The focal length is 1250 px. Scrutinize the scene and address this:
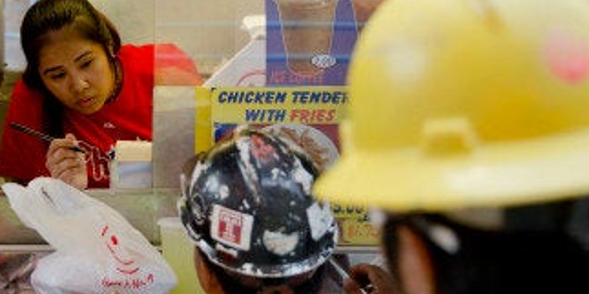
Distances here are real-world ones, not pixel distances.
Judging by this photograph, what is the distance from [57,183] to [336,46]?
837 mm

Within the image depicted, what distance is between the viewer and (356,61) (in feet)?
4.51

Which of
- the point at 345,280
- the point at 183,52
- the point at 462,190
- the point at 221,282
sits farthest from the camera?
the point at 183,52

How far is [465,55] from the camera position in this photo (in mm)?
1253

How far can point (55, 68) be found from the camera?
4869 mm

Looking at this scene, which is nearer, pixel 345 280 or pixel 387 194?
pixel 387 194

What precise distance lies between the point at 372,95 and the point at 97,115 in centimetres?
364

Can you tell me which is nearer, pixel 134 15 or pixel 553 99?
pixel 553 99

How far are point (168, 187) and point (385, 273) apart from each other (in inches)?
30.3

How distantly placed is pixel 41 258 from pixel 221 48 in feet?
2.60

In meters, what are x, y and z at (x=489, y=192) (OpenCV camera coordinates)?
(0.18, 0.04, 1.20)

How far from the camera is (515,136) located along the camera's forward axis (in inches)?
49.2

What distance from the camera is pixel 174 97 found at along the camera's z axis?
3429 millimetres

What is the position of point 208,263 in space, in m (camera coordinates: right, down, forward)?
(-0.17, 0.23, 2.45)

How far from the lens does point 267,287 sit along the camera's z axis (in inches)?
92.9

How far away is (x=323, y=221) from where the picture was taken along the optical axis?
2461 millimetres

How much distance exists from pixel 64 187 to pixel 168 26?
632mm

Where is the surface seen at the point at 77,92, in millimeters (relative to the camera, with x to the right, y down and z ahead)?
(-847, -215, 4834)

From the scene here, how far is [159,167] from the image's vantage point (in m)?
3.44

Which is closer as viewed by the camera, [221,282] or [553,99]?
[553,99]

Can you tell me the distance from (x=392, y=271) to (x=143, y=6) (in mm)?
4670

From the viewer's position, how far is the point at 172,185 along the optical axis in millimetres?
3442

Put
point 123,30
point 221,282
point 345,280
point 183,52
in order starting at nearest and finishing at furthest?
point 221,282
point 345,280
point 183,52
point 123,30
